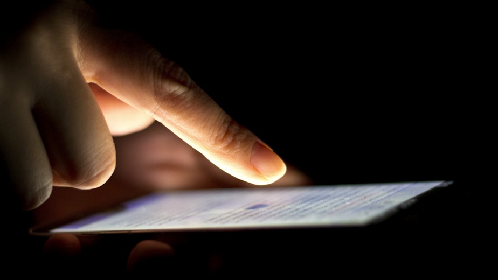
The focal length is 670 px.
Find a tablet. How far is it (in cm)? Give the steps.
Location: (253, 209)
Edge pixels: (33, 228), (453, 183)
Size in the image = sqrt((453 - 33)^2 + (228 - 183)^2) = 422 px
Physical size: about 13.5 cm
Distance from the camera = focal length * physical size / size in the image = 670 * 13.5 / 422 = 21.4 cm
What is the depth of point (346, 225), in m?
0.17
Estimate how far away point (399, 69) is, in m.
0.27
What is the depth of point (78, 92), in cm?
22.1
